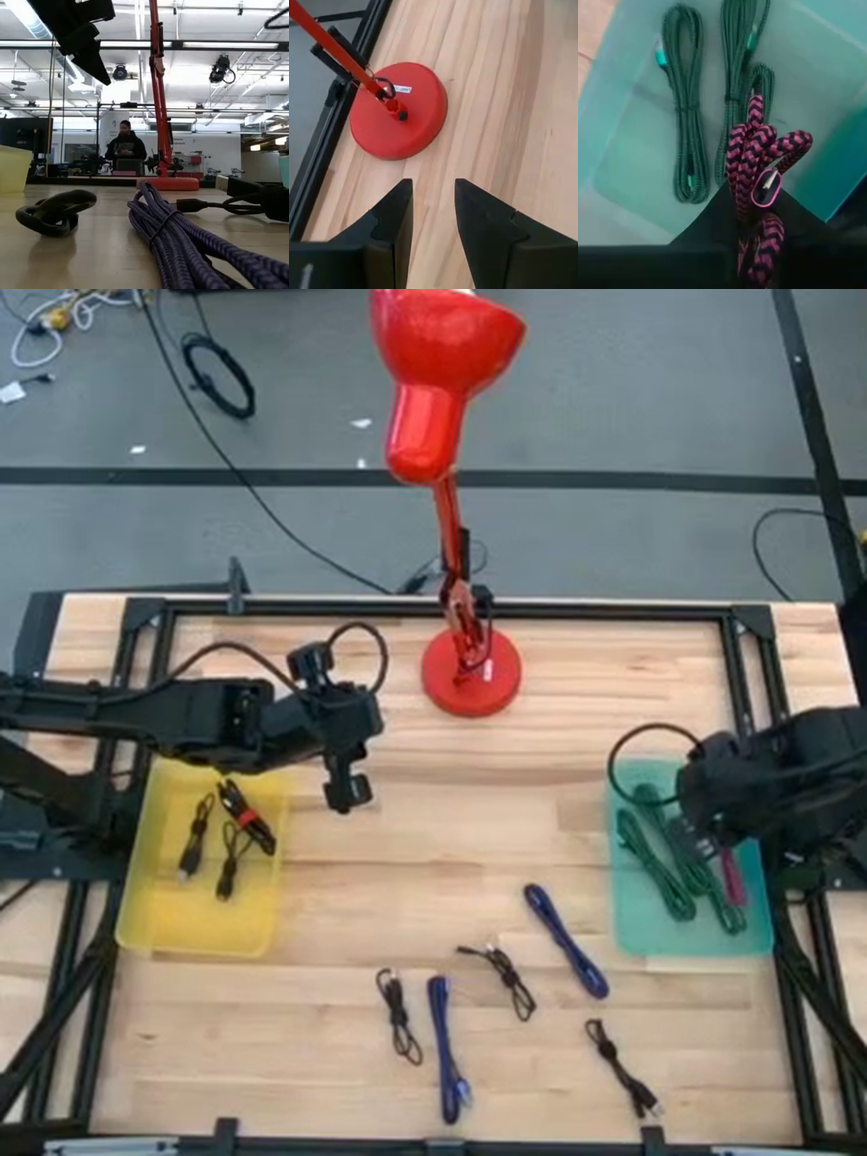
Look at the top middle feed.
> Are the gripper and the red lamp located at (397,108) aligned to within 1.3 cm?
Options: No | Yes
No
